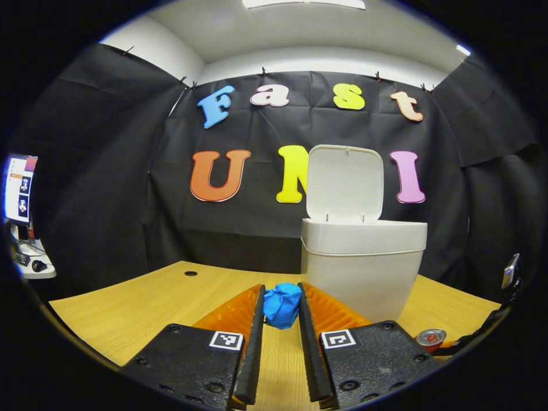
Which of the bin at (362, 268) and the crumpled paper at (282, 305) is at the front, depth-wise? The crumpled paper
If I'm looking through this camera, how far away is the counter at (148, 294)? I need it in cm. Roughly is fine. 36 cm
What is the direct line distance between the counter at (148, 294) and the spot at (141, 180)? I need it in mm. 625 mm
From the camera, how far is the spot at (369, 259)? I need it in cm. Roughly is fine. 18 cm
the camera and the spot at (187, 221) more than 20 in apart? Yes
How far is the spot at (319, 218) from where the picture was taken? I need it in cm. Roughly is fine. 38 cm
